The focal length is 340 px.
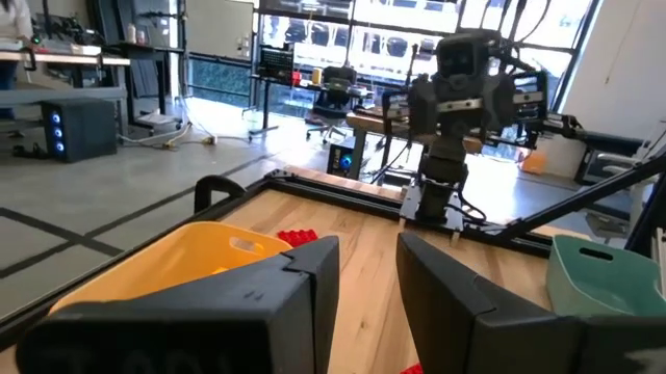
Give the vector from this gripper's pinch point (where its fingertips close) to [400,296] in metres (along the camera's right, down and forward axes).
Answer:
(0.078, 0.129, 0.359)

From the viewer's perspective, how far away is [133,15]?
3.47m

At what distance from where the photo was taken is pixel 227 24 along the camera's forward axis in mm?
4579

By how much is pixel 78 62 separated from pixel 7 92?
0.57m

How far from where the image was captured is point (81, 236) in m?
1.86

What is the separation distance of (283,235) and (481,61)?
1.214ft

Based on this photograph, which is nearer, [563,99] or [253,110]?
[563,99]

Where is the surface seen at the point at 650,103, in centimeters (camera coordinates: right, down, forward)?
(350.8, -97.1, 372.5)

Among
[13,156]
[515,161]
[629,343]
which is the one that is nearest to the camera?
[629,343]

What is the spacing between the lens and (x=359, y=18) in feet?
13.72

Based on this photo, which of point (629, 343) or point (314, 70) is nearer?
point (629, 343)

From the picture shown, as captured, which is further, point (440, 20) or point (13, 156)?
point (440, 20)

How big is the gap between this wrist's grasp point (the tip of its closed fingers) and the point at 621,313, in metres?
0.42

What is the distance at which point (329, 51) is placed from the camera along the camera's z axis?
14.161ft

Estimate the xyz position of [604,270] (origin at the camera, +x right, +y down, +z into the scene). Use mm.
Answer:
(425, 128, 529)

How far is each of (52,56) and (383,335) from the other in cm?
339.4

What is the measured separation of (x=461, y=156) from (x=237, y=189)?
42.7 centimetres

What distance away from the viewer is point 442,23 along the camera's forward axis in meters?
4.00

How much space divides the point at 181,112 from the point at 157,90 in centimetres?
37.7

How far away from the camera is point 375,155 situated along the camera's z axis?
305.3 cm

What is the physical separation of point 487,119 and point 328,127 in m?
3.58

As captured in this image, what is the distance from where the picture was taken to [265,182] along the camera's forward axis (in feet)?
2.46

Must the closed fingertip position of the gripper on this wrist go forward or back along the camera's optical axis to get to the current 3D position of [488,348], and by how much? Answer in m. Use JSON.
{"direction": "back", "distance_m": 0.056}

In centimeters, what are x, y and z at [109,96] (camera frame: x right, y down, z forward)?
(-211.3, -87.9, 310.9)

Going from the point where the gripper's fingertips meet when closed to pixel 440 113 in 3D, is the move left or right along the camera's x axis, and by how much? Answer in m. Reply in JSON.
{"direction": "right", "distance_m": 0.116}

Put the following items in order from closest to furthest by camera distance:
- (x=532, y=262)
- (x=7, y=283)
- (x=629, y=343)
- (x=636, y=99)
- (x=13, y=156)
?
(x=629, y=343), (x=532, y=262), (x=7, y=283), (x=13, y=156), (x=636, y=99)

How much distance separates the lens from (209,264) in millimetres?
430
